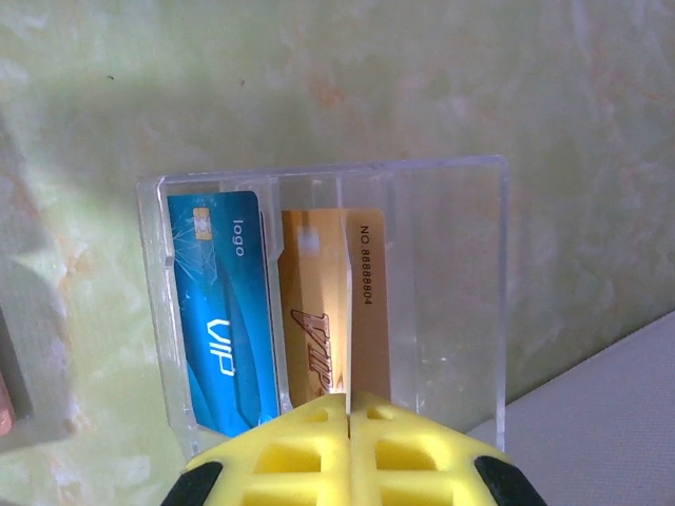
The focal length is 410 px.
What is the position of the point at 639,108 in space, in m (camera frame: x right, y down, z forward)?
(0.145, -0.071, 0.197)

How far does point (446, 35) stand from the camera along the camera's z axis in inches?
6.82

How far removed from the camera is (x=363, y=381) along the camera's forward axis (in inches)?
4.59

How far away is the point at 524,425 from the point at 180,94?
0.204 m

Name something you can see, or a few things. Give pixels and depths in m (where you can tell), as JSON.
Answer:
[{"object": "gold card", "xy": [328, 317], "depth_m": 0.126}, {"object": "blue card", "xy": [223, 317], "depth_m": 0.141}, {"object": "clear tray", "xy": [454, 296]}]

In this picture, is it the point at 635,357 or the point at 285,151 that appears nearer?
the point at 285,151

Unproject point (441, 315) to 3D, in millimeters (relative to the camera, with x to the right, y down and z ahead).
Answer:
(47, 29, 192)

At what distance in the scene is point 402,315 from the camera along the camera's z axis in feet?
0.613

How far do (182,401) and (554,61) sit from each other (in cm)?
22.3

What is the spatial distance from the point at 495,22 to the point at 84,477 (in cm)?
26.2

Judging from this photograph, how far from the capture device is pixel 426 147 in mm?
179

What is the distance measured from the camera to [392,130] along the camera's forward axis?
0.175 meters

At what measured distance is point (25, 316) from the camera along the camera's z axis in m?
0.158

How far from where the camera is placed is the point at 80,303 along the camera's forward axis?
0.161 metres

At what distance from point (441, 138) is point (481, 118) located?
2.1 cm

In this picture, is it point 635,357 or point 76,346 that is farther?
point 635,357

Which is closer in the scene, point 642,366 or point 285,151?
point 285,151

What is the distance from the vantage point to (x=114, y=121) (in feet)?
0.504
